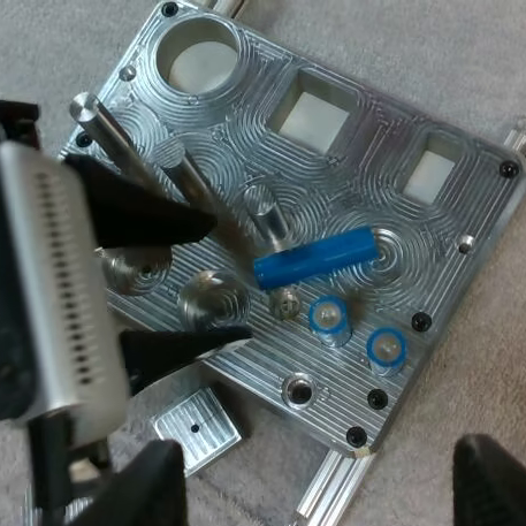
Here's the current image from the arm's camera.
### Is the blue cylinder at x=281, y=269 more than 3.1 cm in width?
Options: Yes | No
No

### Give an estimate of the distance between the blue cylinder at x=281, y=269 and the metal plate at x=343, y=189.
Options: 6.1 cm | 9.9 cm | 3.7 cm
6.1 cm

### From this vantage point, how far off is the metal plate at x=343, y=189?
Options: 38.6 cm | 64.4 cm
38.6 cm

### What's the real length of the blue cylinder at x=281, y=269, longest dimension?
Options: 6.4 cm | 3.1 cm | 1.5 cm
6.4 cm

